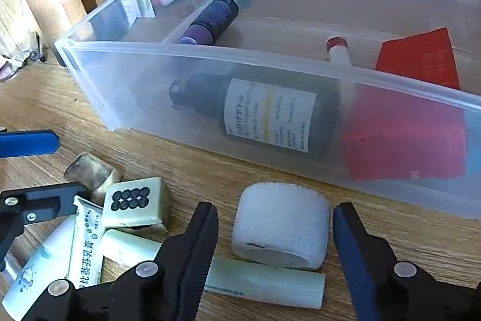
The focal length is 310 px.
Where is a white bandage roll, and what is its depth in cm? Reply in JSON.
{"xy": [282, 222], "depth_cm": 10.4}
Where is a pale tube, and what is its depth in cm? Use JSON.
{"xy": [285, 287], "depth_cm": 10.8}
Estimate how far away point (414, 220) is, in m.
0.13
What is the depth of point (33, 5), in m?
0.20
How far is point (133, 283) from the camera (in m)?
0.07
